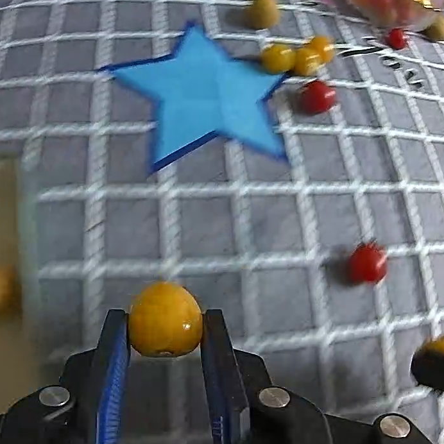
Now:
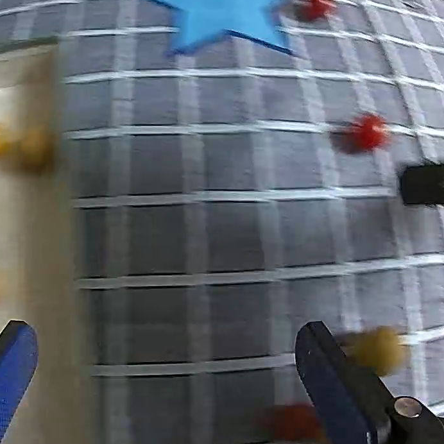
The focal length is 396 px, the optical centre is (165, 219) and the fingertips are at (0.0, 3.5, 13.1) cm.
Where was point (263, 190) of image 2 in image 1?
[251, 345]
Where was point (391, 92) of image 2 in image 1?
[394, 203]
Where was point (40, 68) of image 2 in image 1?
out of view
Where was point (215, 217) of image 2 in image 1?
[197, 377]
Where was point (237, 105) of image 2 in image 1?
[223, 235]
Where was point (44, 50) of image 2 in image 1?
[0, 165]
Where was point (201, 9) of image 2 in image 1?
[186, 100]
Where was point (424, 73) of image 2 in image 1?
[428, 173]
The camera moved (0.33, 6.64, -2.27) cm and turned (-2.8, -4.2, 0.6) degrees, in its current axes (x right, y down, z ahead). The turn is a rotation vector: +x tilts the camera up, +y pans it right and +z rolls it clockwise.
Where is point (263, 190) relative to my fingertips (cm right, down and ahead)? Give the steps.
Same point in image 1: (251, 345)
Lens distortion: small
Without the rotation = (251, 345) rotated by (2.8, 4.2, -0.6) degrees = (282, 325)
Shift in y = 325 − 190 = 135 px
Pixels from centre = 325 − 219 = 106 px
Depth = (focal length × move down − pixels from centre × move ahead) ÷ shift = (396 × 6.64 − 106 × (-2.27)) ÷ 135 = (2629.44 − (-240.62)) ÷ 135 = 2870.06 ÷ 135 = 21.3 cm
Right of the camera = (x − centre x) × depth ÷ focal length = (263 − 165) × 21.3 ÷ 396 = 5.3 cm
Down from the camera = (y − centre y) × depth ÷ focal length = (190 − 219) × 21.3 ÷ 396 = -1.6 cm
Offset = (right, down, depth) − fingertips = (5.3, -1.6, 21.3) − (0.0, 3.5, 13.1) = (5.3, -5.1, 8.2) cm
Between the fingers? no
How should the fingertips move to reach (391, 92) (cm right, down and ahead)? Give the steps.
Same point in image 1: (394, 203)
Lens distortion: too large to triangulate
Depth ≈ 23.2 cm
Right of the camera ≈ 15.7 cm
Down from the camera ≈ -8.8 cm
Offset = (right, down, depth) − fingertips = (15.7, -8.8, 23.2) − (0.0, 3.5, 13.1) = (15.7, -12.3, 10.1) cm
Between the fingers? no
